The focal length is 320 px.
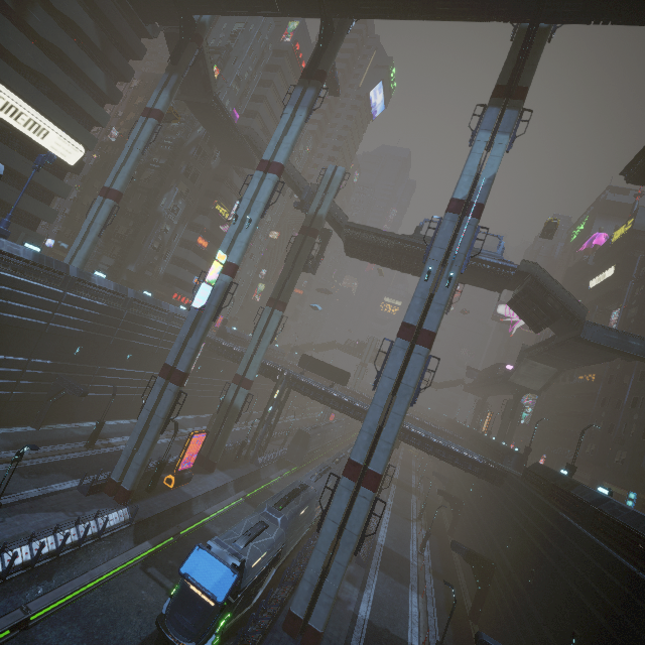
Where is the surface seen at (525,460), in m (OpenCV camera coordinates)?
(22.53, 15.26, 35.78)

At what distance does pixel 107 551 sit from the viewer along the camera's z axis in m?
19.6

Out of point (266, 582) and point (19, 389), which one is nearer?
point (266, 582)

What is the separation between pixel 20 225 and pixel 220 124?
83.6ft

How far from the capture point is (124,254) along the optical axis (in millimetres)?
43531

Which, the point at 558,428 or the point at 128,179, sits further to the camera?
the point at 558,428

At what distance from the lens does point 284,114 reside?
27.0 meters

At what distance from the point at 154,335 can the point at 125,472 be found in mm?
16700

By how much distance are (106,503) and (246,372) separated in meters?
15.6

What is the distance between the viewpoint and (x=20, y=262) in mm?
23734

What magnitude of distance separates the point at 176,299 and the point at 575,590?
182ft

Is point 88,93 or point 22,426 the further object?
point 88,93

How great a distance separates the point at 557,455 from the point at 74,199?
86.1 meters

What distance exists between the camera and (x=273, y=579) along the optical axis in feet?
76.3

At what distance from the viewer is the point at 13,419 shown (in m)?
26.6

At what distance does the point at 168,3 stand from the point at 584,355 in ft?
181

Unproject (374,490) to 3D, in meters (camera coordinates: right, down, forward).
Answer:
(3.00, 9.71, 18.66)

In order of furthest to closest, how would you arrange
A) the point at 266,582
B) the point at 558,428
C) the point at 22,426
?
the point at 558,428, the point at 22,426, the point at 266,582

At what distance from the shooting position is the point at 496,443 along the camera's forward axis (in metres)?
42.9

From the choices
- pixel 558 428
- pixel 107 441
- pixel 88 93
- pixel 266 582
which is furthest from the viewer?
pixel 558 428

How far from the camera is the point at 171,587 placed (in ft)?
64.0

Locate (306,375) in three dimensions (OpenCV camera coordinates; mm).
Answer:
(-3451, 11689, 71250)

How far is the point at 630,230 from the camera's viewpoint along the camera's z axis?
51.6 metres
